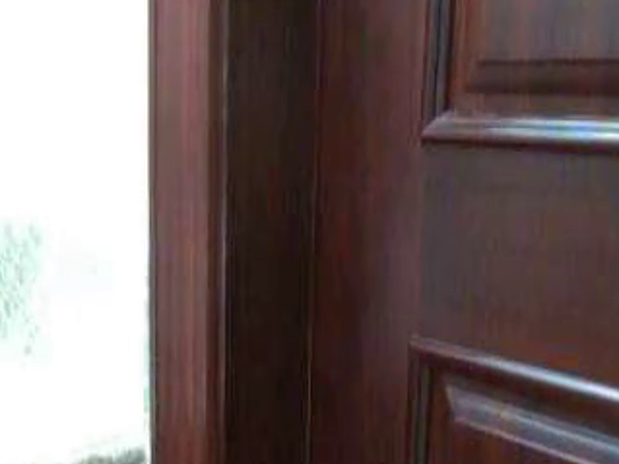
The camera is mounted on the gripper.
Looking at pixel (66,96) and pixel (519,185), what sits nearer the lens is pixel (519,185).
The segment joining pixel (377,96) and pixel (456,206) has a length of 9.9 cm.
The z-distance from the camera to pixel (193,428) is 51.5 cm.
